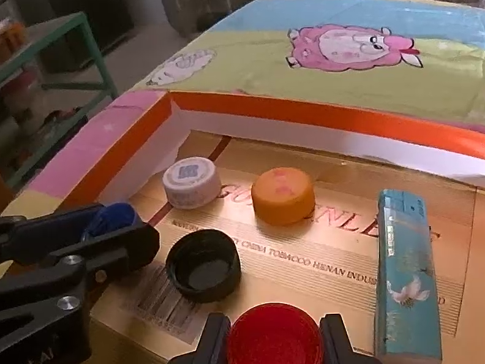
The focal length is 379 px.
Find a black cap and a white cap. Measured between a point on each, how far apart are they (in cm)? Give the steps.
Black cap: at (203, 265), depth ≈ 15.6 cm
White cap: at (191, 181), depth ≈ 18.6 cm
Gap in the image plane ≈ 4.1 cm
Depth gap = 18.6 - 15.6 = 3.0 cm
Distance = √(gap in the image plane² + depth gap²) = √(4.1² + 3.0²) = 5.1 cm
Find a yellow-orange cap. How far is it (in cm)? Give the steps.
Position in the image: (283, 195)
Edges: (252, 202), (313, 191)
Apparent span = √((313 - 252)² + (202 - 191)²) = 62 px
Physical span ≈ 2.9 cm
Depth = focal length · physical span / apparent span = 379 · 2.9 / 62 = 17.7 cm
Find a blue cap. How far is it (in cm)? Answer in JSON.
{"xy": [110, 220], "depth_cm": 16.4}
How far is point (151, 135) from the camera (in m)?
0.215
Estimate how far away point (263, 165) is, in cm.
20.7
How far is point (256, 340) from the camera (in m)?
0.119
